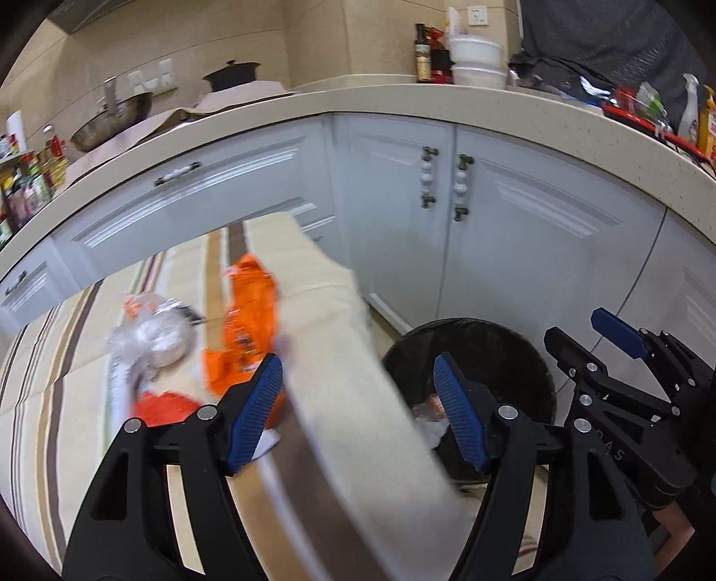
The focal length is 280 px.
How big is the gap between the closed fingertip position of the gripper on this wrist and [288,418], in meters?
0.075

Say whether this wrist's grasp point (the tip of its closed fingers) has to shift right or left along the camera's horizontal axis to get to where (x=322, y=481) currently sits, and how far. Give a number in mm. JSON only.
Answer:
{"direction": "left", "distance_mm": 21}

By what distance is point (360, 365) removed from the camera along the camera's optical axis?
0.191 m

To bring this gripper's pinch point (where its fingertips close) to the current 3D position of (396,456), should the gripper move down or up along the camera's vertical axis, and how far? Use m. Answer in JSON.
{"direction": "down", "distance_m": 0.063}

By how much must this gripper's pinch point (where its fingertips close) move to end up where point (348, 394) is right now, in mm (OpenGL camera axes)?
(-7, -35, -43)

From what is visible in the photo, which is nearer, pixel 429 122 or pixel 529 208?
pixel 529 208

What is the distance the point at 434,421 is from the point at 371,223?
0.516m

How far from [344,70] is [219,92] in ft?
1.252

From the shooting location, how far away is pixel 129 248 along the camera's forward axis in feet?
1.629

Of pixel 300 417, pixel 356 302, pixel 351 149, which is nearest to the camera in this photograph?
pixel 300 417

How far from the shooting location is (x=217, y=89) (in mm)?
615

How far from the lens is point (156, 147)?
1.366 feet

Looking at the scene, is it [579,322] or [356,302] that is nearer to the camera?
[356,302]

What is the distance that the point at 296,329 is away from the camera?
0.220m

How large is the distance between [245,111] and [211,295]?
0.478 metres

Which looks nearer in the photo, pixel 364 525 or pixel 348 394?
pixel 364 525

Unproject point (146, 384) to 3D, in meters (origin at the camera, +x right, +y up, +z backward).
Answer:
(-0.188, -0.084, -0.180)

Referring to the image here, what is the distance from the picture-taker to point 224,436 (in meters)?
0.067

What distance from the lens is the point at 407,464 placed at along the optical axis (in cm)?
13.5

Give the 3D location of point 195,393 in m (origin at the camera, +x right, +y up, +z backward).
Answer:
(-0.127, -0.081, -0.176)

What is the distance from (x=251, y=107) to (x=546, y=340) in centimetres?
67.3

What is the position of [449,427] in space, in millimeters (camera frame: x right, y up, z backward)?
(146, -224, -392)

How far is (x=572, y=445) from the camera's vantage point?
0.055 metres

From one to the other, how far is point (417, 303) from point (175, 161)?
69.3 cm

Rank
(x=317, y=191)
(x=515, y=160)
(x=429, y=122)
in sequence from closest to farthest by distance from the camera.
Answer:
(x=515, y=160) < (x=429, y=122) < (x=317, y=191)

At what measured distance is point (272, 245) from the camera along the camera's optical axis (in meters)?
0.330

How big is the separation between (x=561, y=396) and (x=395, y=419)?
0.446 m
